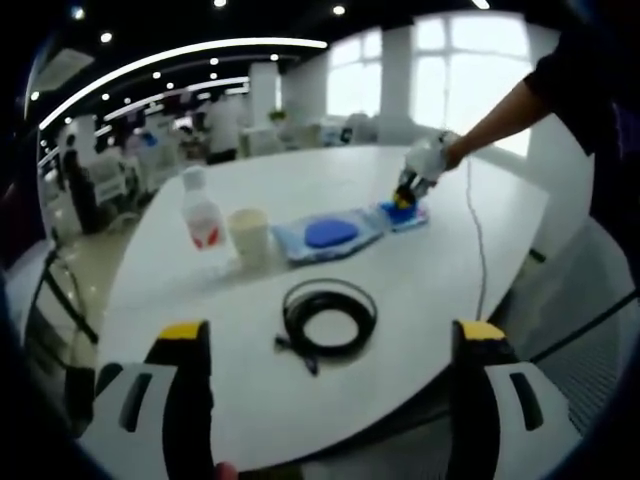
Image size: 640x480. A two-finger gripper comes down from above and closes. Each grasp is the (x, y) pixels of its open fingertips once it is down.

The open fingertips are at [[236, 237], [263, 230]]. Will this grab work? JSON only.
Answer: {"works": false, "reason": "too_narrow"}

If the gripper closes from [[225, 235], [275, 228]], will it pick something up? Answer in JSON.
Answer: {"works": true}

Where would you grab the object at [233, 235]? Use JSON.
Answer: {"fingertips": [[225, 240], [274, 229]]}

